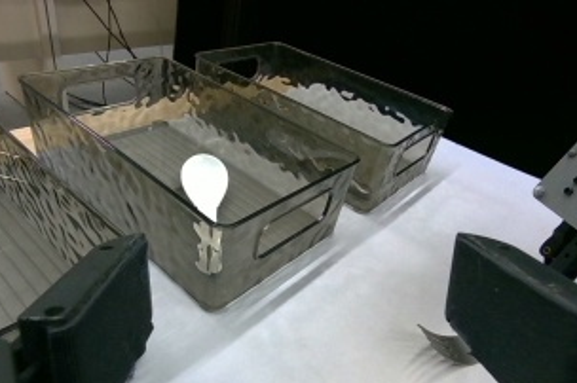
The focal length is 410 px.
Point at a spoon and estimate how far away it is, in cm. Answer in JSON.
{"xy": [204, 175], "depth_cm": 37.1}
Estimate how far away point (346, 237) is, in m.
0.367
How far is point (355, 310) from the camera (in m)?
0.300
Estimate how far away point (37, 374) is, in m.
0.066
